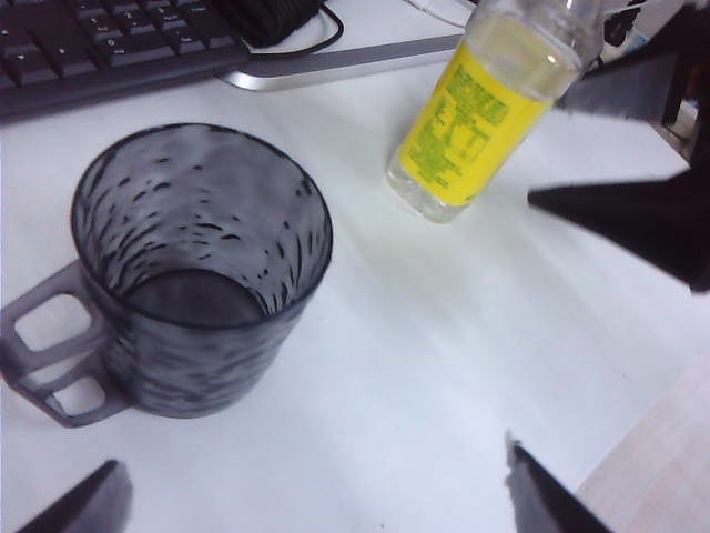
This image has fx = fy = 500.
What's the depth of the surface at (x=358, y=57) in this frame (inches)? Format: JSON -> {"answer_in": 14.8}
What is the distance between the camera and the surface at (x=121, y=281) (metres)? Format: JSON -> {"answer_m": 0.219}
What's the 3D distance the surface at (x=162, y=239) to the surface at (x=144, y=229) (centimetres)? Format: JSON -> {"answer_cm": 1.4}
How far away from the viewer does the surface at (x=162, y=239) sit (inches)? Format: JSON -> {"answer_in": 8.7}
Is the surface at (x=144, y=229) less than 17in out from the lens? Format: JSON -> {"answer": true}
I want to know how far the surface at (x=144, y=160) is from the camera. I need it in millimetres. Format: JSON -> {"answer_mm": 178}
